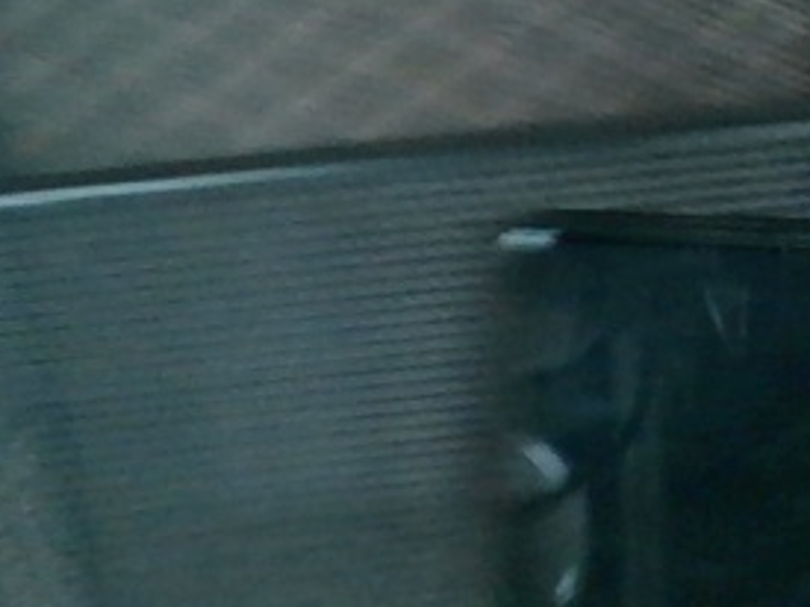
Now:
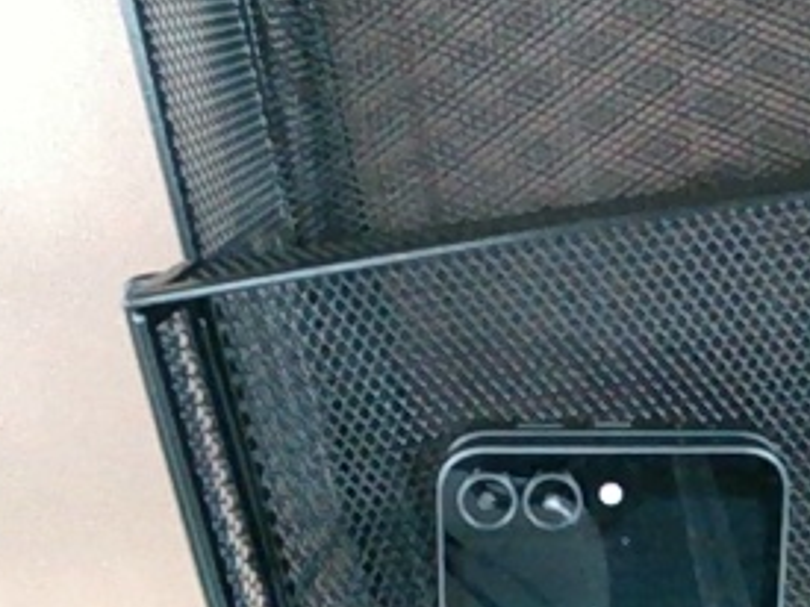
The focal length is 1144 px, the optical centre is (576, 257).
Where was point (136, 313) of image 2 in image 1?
out of view
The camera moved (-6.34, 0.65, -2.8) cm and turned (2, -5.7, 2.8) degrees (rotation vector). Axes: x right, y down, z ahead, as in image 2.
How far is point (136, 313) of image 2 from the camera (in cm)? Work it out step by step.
In image 1: out of view, so can't triangulate
Estimated depth: about 21.5 cm
